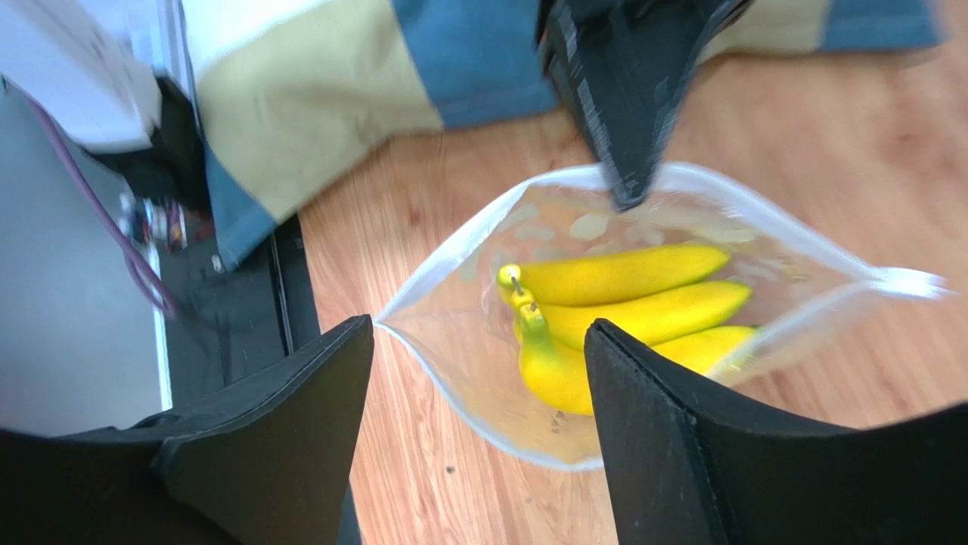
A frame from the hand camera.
Measured along the approach axis, the fingertips are short of the yellow fruit near [620, 277] by ninety-nine millimetres.
To line up with the yellow fruit near [620, 277], the gripper must shift right.
